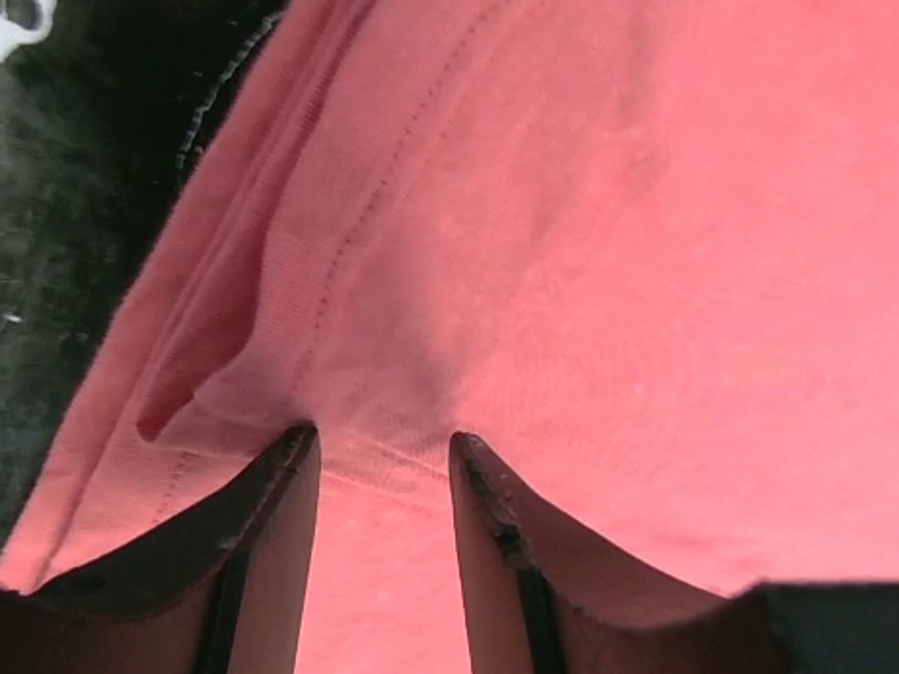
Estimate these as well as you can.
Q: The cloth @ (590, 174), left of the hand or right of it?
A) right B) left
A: A
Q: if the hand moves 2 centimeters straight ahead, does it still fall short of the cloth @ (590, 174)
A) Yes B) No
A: A
